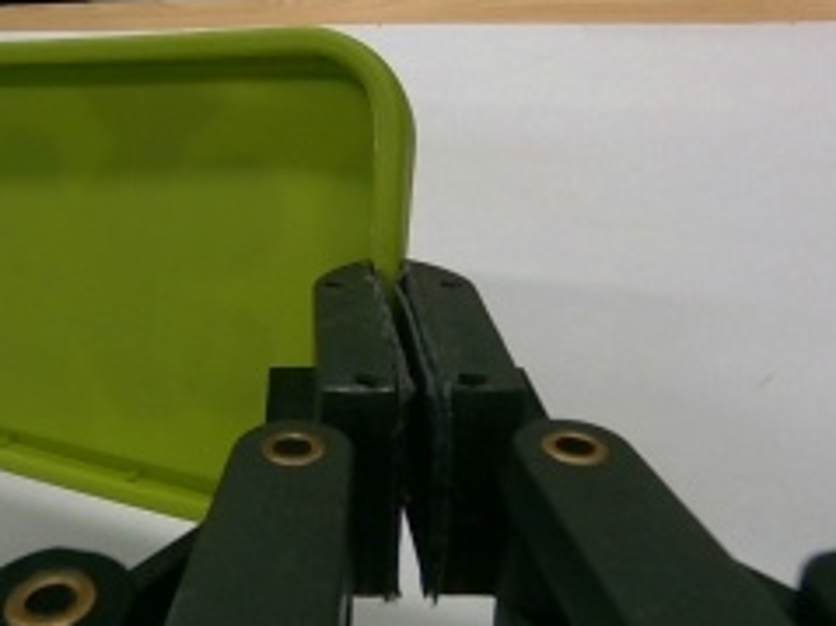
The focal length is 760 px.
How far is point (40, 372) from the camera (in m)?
0.150
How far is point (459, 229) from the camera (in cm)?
28.4
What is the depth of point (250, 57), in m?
0.102
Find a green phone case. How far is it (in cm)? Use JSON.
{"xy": [36, 309], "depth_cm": 14.6}
